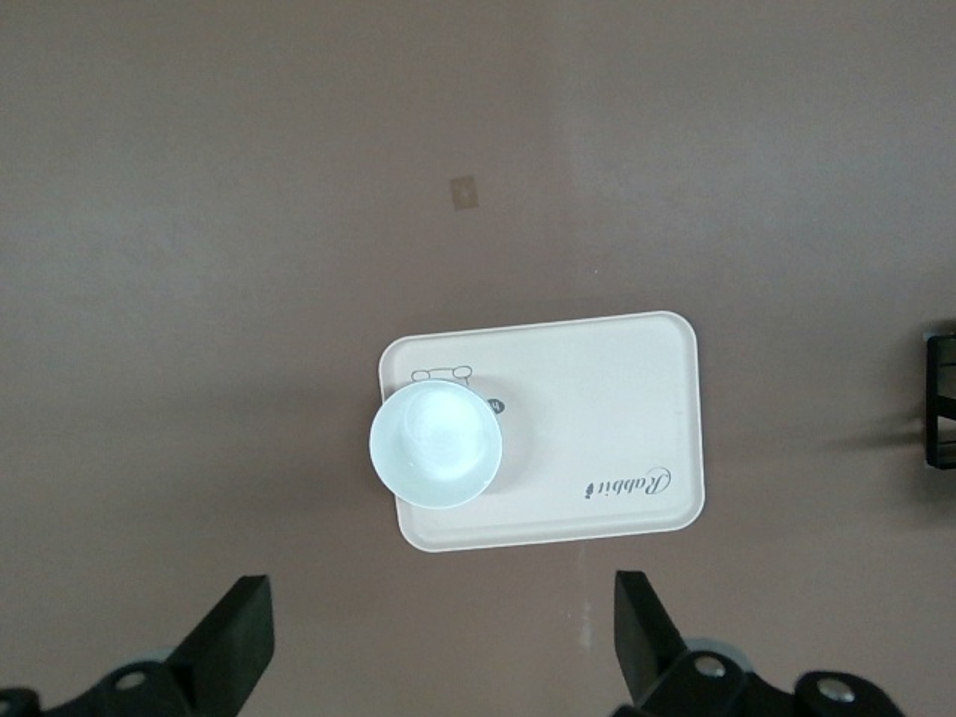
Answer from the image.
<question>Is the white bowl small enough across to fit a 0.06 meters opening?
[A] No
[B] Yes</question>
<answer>A</answer>
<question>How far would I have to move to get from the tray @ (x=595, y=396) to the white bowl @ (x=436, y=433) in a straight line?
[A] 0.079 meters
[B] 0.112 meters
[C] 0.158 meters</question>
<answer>C</answer>
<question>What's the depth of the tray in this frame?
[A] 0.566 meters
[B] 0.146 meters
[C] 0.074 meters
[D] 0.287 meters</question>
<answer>A</answer>
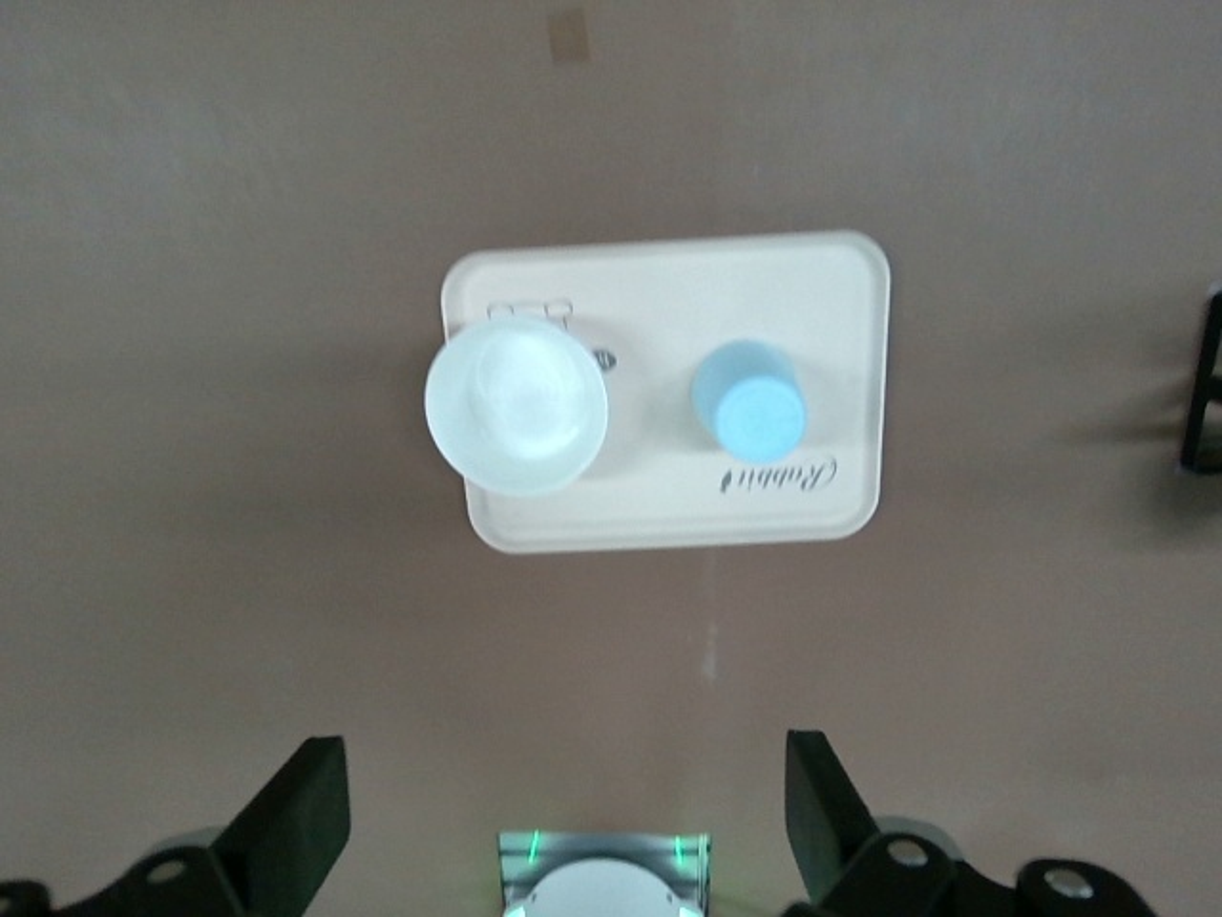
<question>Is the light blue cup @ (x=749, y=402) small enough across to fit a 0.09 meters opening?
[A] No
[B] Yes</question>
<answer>B</answer>
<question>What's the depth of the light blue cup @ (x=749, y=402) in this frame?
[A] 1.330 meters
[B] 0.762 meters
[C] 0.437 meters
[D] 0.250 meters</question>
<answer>C</answer>
